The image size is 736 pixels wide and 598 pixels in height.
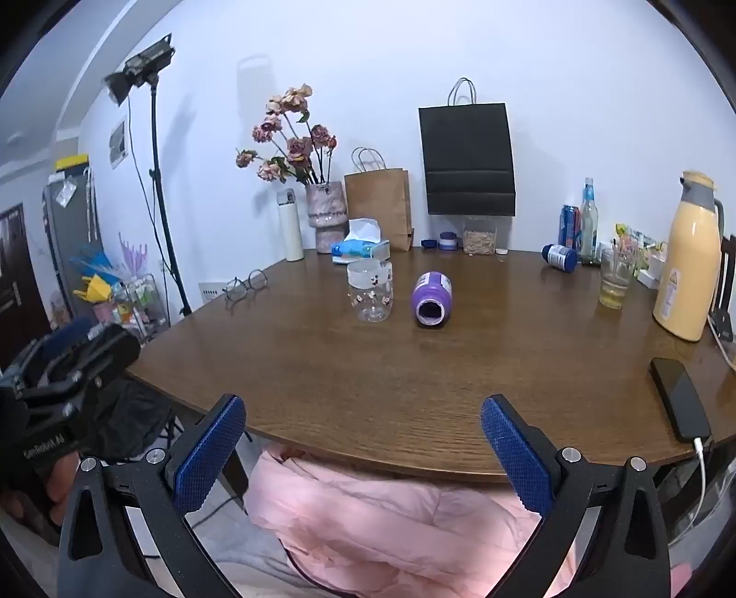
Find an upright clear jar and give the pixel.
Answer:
(370,292)

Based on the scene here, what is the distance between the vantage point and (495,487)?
0.237 m

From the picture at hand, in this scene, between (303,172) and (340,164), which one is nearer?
(303,172)

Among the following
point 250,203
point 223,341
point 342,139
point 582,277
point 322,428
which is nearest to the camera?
point 322,428

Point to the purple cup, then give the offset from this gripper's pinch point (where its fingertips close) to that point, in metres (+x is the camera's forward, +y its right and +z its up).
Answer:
(431, 299), offset (0.267, 0.096, 0.055)

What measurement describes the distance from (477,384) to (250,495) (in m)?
0.308

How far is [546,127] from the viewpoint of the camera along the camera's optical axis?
595 mm

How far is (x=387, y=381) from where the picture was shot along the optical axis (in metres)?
0.325

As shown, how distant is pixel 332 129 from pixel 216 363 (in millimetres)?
845

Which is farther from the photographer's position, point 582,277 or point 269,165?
point 269,165

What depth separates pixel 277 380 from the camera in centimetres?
34.3

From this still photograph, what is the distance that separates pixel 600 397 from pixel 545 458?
288mm

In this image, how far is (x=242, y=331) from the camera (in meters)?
0.476

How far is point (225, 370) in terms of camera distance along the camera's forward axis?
369 mm

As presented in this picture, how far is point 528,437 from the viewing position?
72 millimetres

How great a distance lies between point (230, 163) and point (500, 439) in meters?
1.317

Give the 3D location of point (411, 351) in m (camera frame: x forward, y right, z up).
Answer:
(0.376, 0.064, -0.053)

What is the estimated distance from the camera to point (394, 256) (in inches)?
32.32

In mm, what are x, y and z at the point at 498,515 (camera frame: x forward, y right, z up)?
(196, 129, -194)
